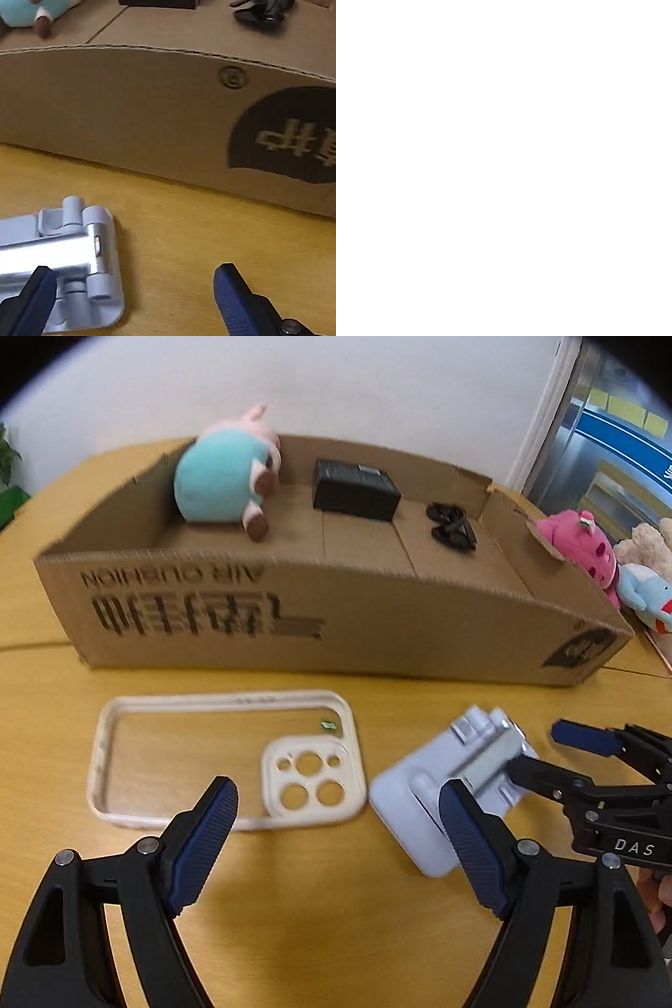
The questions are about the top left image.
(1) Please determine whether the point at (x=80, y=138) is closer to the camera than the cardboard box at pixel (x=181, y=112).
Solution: No
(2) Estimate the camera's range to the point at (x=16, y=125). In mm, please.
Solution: About 161mm from the camera.
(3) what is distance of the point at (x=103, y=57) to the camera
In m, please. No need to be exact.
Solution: 0.10m, roughly.
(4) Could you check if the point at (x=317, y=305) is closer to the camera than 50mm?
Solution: No
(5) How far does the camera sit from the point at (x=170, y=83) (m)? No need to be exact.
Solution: 0.10m or so.
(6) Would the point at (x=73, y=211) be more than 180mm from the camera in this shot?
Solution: No
